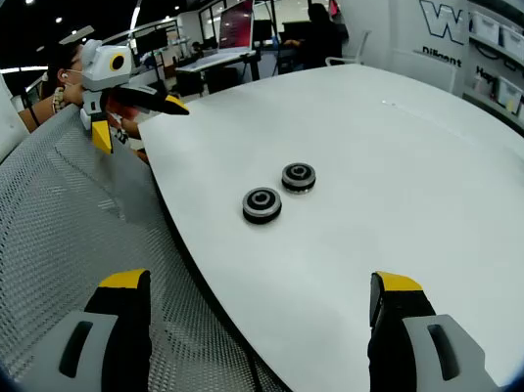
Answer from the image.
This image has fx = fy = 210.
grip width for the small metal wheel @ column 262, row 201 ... 4 centimeters
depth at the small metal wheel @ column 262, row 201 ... 22 centimeters
